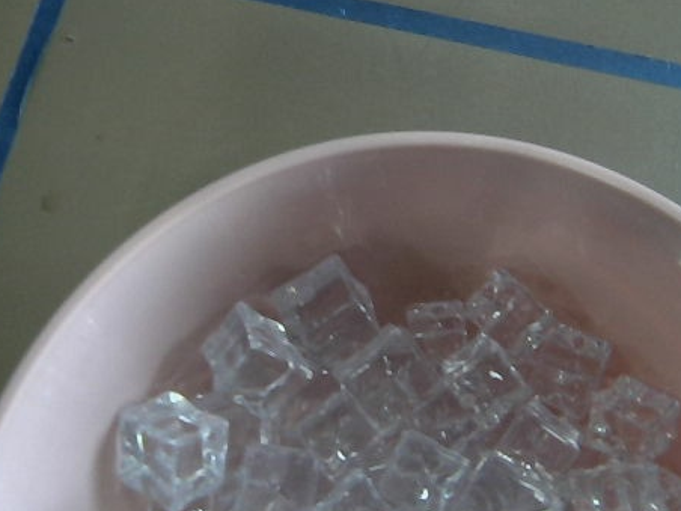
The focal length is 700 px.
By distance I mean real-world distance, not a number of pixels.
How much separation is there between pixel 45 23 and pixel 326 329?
0.558 ft

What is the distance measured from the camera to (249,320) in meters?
0.208

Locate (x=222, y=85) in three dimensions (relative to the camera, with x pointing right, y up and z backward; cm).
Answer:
(-4.6, 6.6, -26.5)

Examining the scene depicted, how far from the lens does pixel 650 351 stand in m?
0.198

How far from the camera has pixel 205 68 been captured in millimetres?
266

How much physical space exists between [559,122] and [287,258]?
12.5 cm

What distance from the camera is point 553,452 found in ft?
0.663

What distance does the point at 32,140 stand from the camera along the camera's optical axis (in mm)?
262

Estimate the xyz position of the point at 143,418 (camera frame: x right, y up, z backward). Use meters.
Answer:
(-0.055, -0.045, -0.197)

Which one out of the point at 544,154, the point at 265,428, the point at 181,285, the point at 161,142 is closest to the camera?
the point at 544,154

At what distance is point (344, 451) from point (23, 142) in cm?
16.7

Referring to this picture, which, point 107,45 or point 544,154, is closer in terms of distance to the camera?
point 544,154

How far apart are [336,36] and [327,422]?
0.148 meters

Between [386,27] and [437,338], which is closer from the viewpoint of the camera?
[437,338]

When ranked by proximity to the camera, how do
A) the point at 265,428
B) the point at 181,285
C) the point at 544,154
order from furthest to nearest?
the point at 265,428
the point at 181,285
the point at 544,154

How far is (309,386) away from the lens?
207 mm

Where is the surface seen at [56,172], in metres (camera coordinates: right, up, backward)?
(-0.106, 0.031, -0.260)

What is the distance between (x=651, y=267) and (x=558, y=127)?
101 mm

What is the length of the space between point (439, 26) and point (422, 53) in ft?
0.044

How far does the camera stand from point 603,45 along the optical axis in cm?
26.6

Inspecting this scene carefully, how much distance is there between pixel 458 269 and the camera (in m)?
0.212

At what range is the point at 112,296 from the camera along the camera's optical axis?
16.1 centimetres
